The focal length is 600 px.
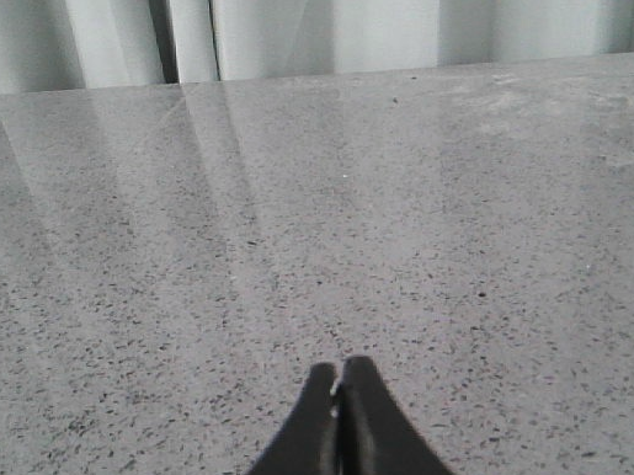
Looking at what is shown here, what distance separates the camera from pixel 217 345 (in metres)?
0.252

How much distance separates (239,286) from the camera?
0.290 metres

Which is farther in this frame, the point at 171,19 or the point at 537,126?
the point at 171,19

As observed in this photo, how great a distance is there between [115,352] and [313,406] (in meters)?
0.183

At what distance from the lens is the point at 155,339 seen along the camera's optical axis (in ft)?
0.855

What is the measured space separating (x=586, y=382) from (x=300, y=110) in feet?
1.236

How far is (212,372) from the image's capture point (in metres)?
0.238

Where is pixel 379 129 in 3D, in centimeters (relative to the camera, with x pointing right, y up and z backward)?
(4.9, 8.4, -47.1)

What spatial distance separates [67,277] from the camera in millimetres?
313

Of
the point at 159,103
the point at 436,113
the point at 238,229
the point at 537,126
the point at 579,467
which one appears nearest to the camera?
the point at 579,467

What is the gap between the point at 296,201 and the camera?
368 millimetres

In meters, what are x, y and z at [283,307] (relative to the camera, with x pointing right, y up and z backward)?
(-0.015, -0.031, -0.271)

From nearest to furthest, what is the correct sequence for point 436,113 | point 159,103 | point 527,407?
1. point 527,407
2. point 436,113
3. point 159,103

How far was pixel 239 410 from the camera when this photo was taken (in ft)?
0.715

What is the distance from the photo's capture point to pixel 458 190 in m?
0.361

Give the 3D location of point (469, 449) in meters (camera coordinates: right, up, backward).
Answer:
(0.049, -0.068, -0.192)

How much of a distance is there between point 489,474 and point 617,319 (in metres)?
0.098

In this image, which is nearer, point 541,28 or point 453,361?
point 453,361

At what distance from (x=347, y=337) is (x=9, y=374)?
136 millimetres

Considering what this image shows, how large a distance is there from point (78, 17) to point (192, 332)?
49.7 centimetres

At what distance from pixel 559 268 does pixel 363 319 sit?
9.6 cm

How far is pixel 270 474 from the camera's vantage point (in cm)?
7.6

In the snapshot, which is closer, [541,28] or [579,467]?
[579,467]
